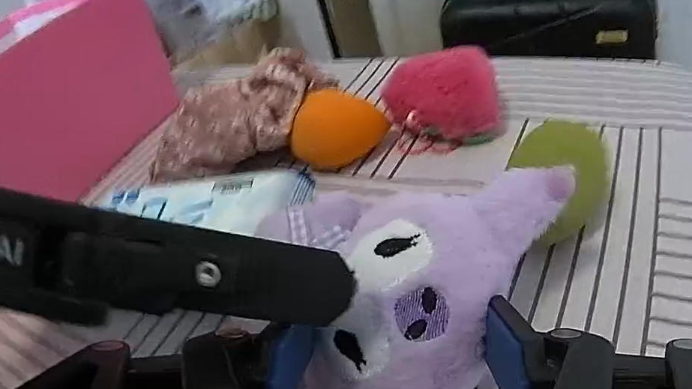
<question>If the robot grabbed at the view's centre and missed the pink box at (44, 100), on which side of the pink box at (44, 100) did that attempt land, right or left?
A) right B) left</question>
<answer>A) right</answer>
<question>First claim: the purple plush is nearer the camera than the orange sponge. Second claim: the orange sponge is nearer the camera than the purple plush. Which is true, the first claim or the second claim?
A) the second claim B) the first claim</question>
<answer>B) the first claim</answer>
